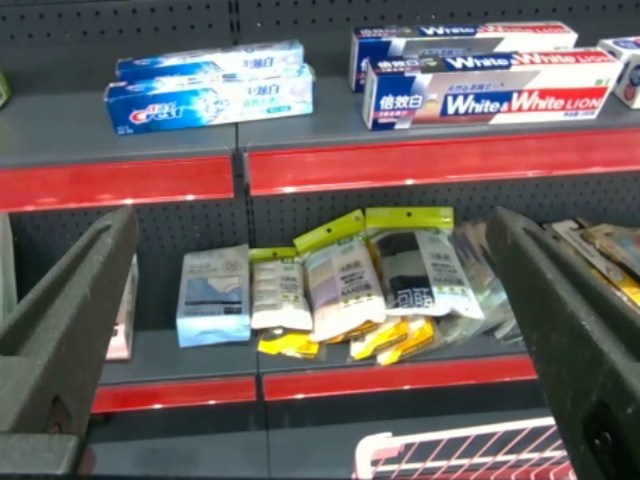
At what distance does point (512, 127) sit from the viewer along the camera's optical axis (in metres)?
0.47

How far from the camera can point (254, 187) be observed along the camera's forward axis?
0.42m

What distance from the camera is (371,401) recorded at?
1101mm

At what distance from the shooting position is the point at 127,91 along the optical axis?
0.42 m

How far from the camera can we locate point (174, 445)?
99.7cm

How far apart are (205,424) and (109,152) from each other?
801mm

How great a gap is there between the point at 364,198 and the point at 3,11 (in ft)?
2.03

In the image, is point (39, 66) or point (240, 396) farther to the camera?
point (240, 396)

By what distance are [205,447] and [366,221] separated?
24.21 inches

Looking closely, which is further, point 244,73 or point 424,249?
point 424,249

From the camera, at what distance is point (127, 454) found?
0.97m

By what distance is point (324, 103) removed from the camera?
489 mm

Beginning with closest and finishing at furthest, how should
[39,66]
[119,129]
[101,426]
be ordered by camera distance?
1. [119,129]
2. [39,66]
3. [101,426]

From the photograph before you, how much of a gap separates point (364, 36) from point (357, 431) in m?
0.85

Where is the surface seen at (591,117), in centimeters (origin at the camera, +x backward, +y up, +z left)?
(-49.1, 12.2, -27.0)

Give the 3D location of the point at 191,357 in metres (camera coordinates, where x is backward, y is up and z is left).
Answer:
(-0.732, -0.190, 0.207)

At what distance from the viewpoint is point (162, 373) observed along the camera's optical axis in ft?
2.32
